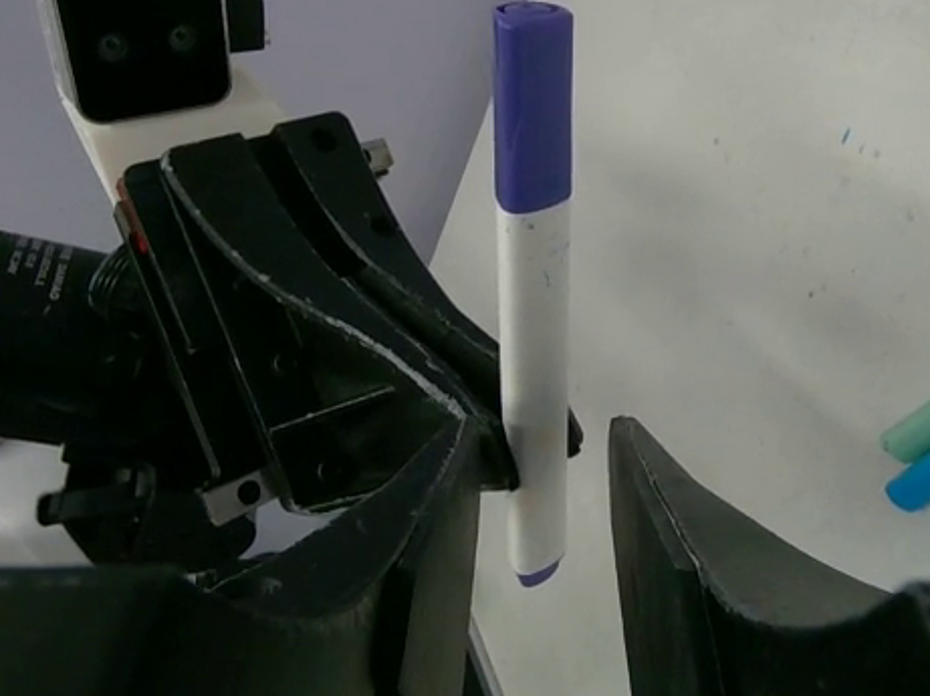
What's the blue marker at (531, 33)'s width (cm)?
Looks like 1.2 centimetres.

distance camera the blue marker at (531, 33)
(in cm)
Close to 11.0 centimetres.

